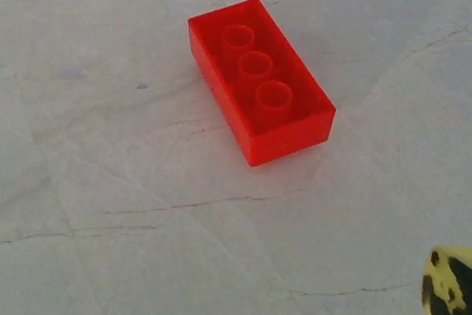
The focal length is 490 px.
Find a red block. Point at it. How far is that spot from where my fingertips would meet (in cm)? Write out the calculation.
Where the fingertips would meet: at (178, 274), depth ≈ 9.3 cm
Red block: at (261, 79), depth ≈ 17.9 cm
Ahead = object depth − fingertip depth = 17.9 − 9.3 = 8.6 cm
Right of the fingertips ≈ 3.2 cm
Down from the fingertips ≈ -3.9 cm
Total distance = √(ahead² + right² + down²) = √(8.6² + 3.2² + (-3.9)²) = 10.0 cm
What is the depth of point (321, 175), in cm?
17.9
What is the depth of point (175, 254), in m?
0.166
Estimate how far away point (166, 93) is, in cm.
21.0
